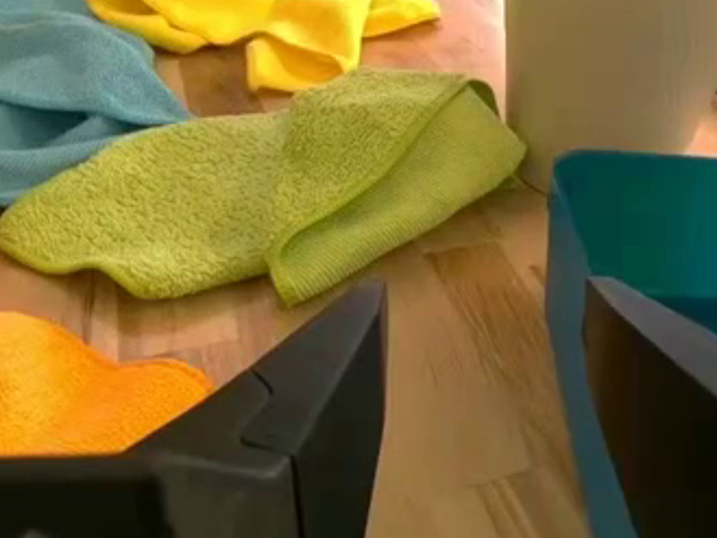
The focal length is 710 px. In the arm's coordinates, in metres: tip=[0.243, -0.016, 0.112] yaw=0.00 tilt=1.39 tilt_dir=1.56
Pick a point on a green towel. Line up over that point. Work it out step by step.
Green towel: at (219, 199)
Where the gripper would land: below the image
Offset right in the image ≈ -0.101 m
Offset up in the image ≈ 0.199 m
Image right, in the arm's axes = (cos(yaw), sin(yaw)) = (cos(0.00), sin(0.00)) = (1.000, 0.000)
Image up, in the arm's axes = (-sin(yaw), cos(yaw)) = (0.000, 1.000)
Move = offset right × image right + offset up × image up = -0.101 × (1.000, 0.000) + 0.199 × (0.000, 1.000) = (-0.101, 0.199) m
New position = tip + move = (0.243, -0.016) + (-0.101, 0.199) = (0.142, 0.183) m
Length of the move = √((-0.101)² + 0.199²) = 0.223 m
Lined up before the move (within 0.02 m)? 0.223 ≥ 0.02, so no
